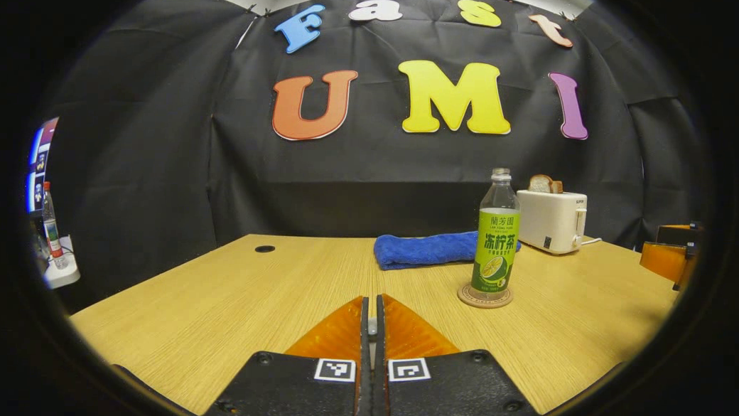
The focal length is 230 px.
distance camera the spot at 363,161 0.662 m
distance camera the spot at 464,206 0.629 m
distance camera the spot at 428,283 0.372 m
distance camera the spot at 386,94 0.642 m
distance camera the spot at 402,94 0.632 m
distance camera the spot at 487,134 0.589 m
